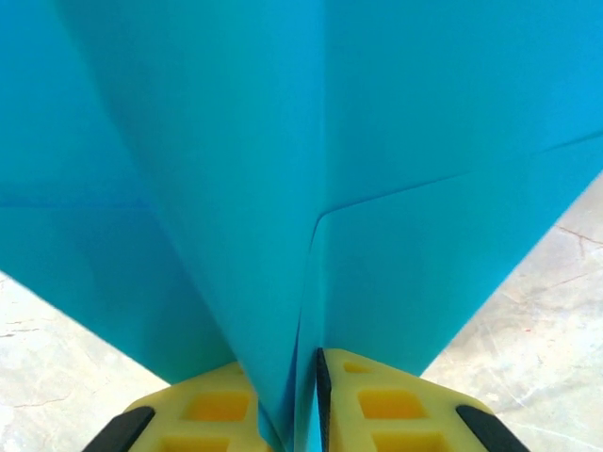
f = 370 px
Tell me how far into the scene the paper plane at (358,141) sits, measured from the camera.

~6.8 centimeters

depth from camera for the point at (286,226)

~6.2 centimeters

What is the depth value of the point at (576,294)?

~8.5 centimeters

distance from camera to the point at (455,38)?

~6.0 centimeters

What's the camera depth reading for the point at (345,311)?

~8.3 centimeters

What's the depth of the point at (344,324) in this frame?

~8.4 centimeters

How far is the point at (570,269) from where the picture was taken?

~8.2 centimeters

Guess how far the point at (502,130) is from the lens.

~6.8 centimeters

